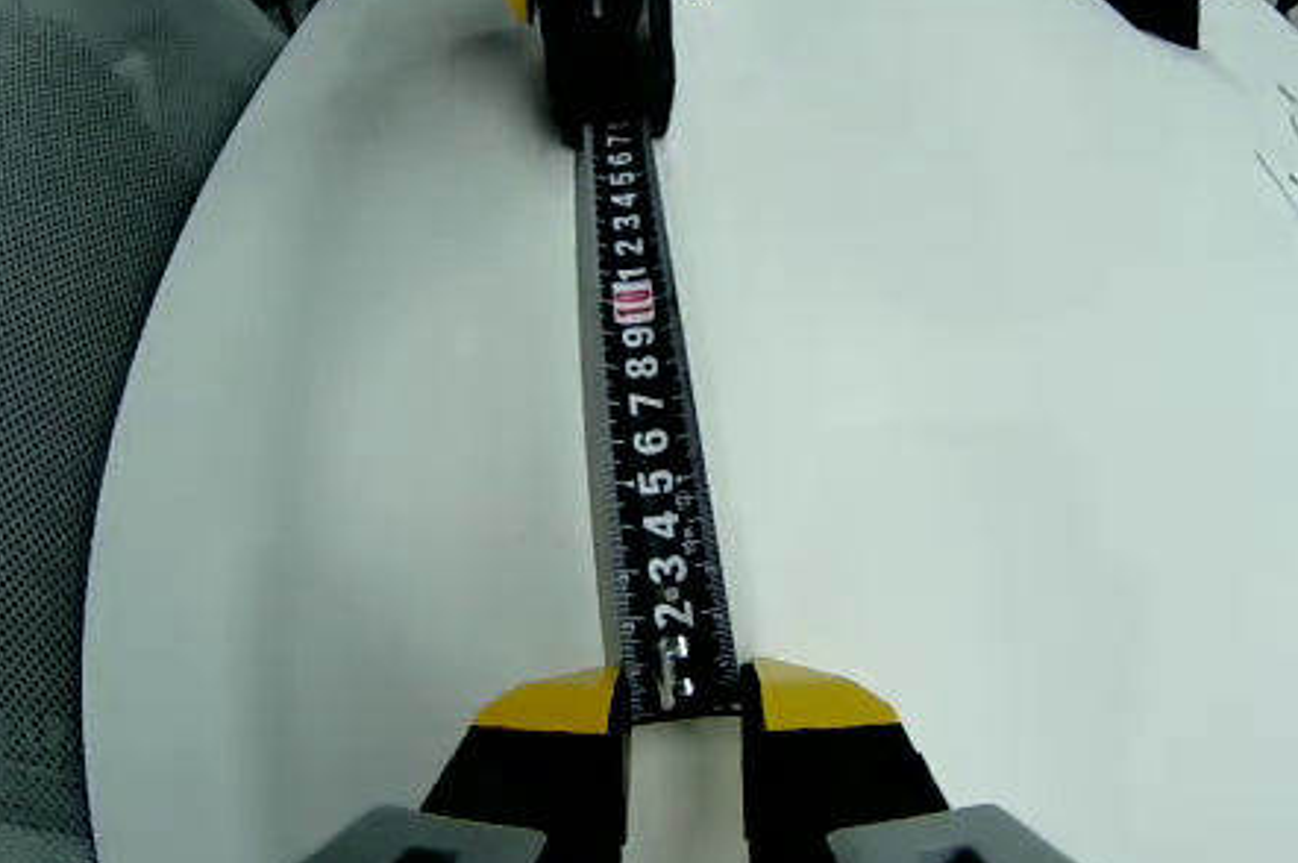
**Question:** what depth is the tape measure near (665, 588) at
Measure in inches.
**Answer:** 5.0 in

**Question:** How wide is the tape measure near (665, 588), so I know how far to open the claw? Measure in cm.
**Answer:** 2.2 cm

